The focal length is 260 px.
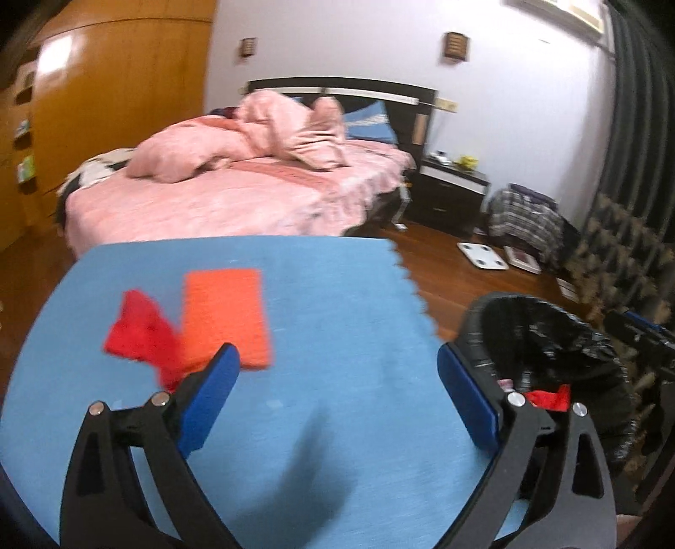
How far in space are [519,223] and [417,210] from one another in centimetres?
80.0

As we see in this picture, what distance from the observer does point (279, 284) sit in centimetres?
32.4

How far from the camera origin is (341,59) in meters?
1.71

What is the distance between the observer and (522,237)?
1576 millimetres

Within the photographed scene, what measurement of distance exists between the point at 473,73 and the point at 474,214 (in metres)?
1.18

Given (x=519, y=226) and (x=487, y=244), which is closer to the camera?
(x=519, y=226)

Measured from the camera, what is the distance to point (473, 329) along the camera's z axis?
26.9 centimetres

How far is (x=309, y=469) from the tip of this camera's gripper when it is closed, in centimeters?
11.4

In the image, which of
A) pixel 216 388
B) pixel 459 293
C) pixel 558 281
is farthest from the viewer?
pixel 558 281

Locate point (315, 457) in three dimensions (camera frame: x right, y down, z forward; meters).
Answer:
(-0.018, 0.138, 0.164)

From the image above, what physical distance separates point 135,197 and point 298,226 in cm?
58.0

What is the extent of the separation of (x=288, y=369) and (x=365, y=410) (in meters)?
0.08

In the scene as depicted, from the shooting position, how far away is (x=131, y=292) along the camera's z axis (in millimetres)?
217

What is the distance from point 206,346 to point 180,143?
0.87 m

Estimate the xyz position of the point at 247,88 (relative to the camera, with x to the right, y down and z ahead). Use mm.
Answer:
(-1013, -2080, 2176)

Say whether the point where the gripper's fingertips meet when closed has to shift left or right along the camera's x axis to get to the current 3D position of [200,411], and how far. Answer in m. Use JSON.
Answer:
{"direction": "left", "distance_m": 0.046}

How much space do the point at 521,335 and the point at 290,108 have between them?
1.26 metres

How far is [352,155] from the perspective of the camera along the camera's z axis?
1.35 metres

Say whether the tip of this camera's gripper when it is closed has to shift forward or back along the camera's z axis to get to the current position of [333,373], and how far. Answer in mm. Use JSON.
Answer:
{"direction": "forward", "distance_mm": 100}

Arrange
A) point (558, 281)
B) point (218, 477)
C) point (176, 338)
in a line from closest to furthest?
point (218, 477) → point (176, 338) → point (558, 281)

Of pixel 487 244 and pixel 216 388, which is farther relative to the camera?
pixel 487 244

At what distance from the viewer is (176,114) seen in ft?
7.45

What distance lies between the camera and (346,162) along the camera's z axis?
109.1cm

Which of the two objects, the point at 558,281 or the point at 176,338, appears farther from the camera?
the point at 558,281

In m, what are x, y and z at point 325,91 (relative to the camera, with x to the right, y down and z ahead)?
(-0.120, -1.666, 1.893)

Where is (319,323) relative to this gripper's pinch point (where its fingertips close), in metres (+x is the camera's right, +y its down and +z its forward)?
(-0.021, 0.015, 0.149)

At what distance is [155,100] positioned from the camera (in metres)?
1.89
